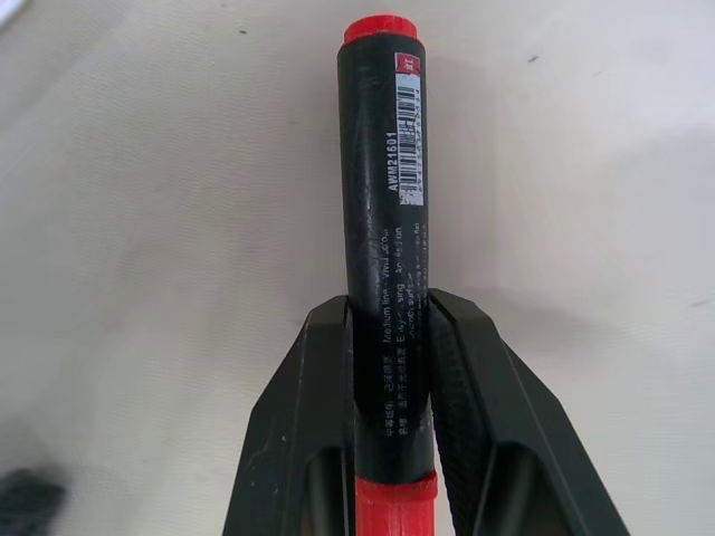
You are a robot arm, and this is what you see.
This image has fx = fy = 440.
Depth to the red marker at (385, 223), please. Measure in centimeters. 8.4 cm from the camera.
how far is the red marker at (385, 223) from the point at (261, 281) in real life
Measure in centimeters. It's about 4.1 cm.
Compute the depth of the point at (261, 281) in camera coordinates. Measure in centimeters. 11.1 cm from the camera.
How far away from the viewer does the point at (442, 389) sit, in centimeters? 7.7 cm, roughly.
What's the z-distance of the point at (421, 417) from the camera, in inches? Depth: 3.5 in.
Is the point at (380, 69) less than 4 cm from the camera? no
